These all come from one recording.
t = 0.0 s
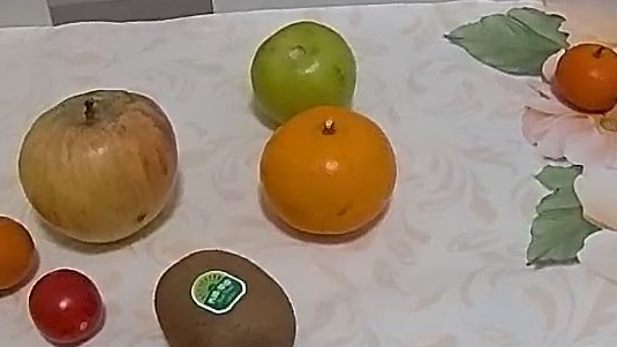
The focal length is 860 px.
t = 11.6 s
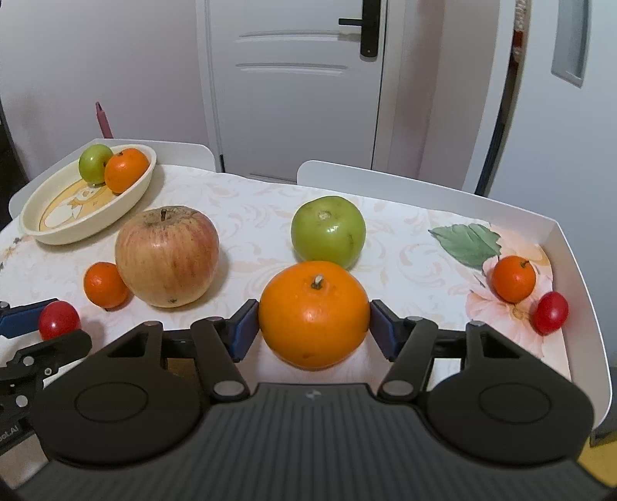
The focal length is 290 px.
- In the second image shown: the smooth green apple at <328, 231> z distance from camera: 0.186 m
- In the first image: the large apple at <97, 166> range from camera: 0.352 m
